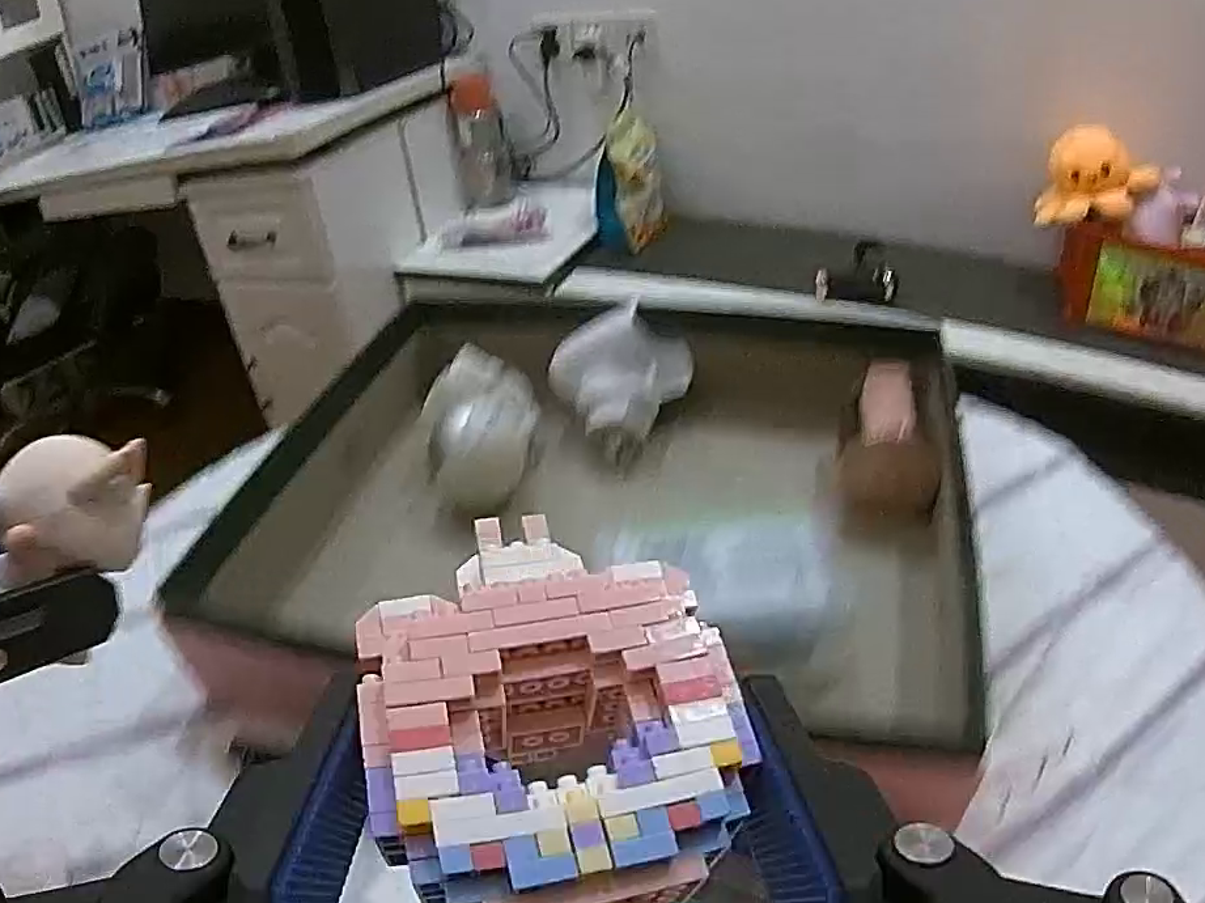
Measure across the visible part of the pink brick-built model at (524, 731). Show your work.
Actual size ~ 5.0 cm
Edge pixels: (363, 748), (744, 708)
Size in pixels = sqrt((744 - 363)**2 + (748 - 708)**2) = 383 px
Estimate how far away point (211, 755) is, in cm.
27.8
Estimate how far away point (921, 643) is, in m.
0.273
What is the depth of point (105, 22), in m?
1.781
